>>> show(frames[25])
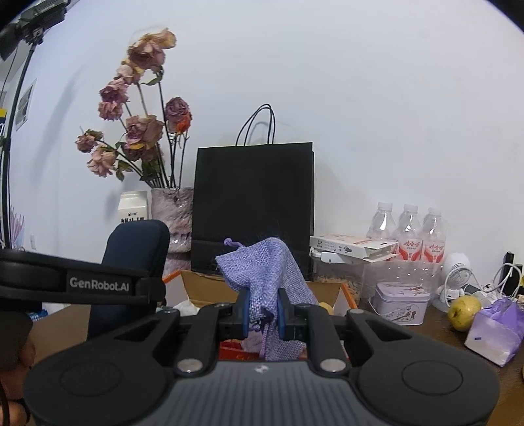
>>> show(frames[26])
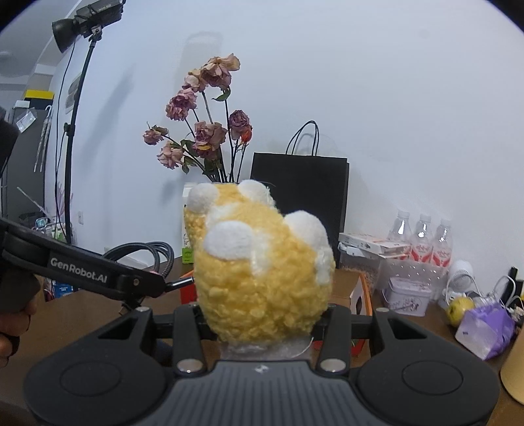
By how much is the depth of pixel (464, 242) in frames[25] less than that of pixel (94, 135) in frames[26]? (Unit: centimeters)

71.8 cm

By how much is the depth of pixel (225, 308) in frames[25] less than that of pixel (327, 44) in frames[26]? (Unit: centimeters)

46.1 cm

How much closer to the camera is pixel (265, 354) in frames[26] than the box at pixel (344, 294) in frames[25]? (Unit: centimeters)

31.8 cm

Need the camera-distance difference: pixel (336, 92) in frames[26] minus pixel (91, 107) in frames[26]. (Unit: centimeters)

about -58.2 cm

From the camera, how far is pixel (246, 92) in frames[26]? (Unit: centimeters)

about 70.3 cm

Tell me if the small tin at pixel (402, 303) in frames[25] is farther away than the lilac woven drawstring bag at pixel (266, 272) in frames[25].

yes

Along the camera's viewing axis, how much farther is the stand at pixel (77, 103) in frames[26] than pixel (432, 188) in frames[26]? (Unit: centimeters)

about 9.0 cm

